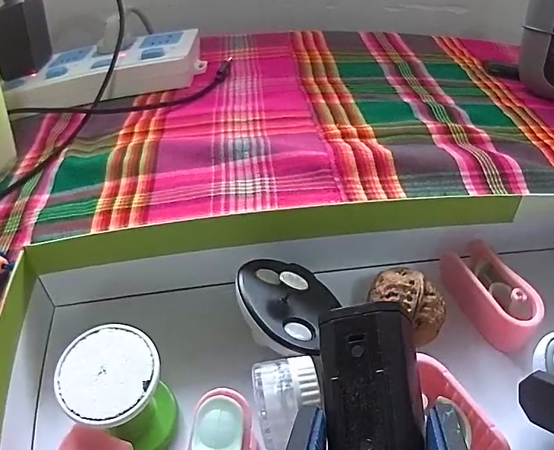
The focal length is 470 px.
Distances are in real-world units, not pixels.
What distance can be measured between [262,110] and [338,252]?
6.06 inches

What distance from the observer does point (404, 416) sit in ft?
0.35

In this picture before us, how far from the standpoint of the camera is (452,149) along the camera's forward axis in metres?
0.26

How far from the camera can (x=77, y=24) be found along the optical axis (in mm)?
472

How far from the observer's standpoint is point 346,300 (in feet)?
0.58

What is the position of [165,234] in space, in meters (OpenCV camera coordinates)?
(-0.041, 0.002, 0.168)

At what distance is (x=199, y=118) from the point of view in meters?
0.30

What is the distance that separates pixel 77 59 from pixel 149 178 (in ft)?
0.61

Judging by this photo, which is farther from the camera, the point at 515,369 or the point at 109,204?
the point at 109,204

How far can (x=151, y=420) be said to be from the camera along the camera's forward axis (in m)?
0.14

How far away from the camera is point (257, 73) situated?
1.175 feet

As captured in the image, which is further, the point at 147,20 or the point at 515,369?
the point at 147,20

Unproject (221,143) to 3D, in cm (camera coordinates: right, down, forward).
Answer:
(-3.3, -4.8, 27.2)

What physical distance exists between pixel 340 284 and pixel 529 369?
0.08 metres

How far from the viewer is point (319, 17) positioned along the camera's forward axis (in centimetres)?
50.3

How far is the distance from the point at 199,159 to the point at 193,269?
3.83 inches

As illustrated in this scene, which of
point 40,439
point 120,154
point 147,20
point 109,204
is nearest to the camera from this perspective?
point 40,439
